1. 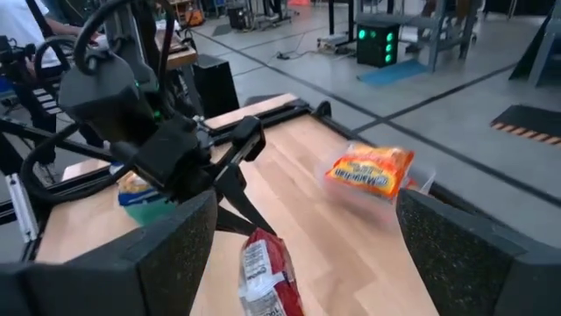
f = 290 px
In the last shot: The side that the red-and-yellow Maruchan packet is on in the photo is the right.
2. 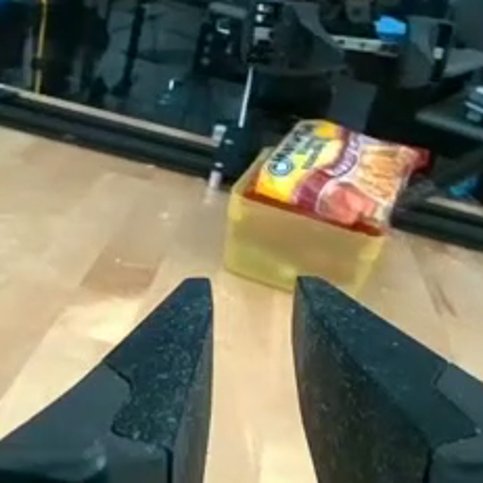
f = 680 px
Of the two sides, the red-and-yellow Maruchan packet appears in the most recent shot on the right.
